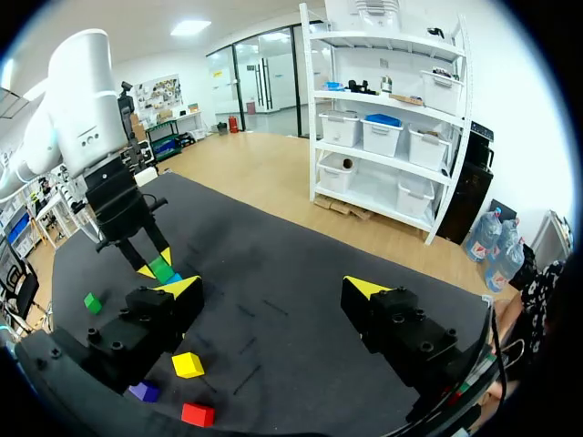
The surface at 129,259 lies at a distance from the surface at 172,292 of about 23.3cm.
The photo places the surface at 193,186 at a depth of 61.6cm.
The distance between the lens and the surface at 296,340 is 22.4cm.
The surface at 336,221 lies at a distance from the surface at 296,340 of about 134.2cm.
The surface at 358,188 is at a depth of 152.3cm.
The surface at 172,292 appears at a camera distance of 7.5cm.
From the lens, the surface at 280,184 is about 202.3cm away.
